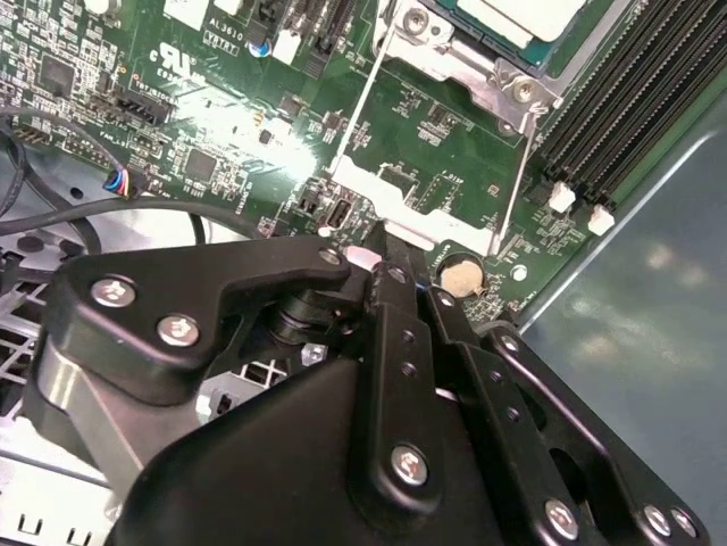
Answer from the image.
- estimated depth of point (629, 334): 17 centimeters
- distance camera to point (269, 220): 20 centimeters
- point (680, 313)/point (619, 481) closer to camera: point (619, 481)
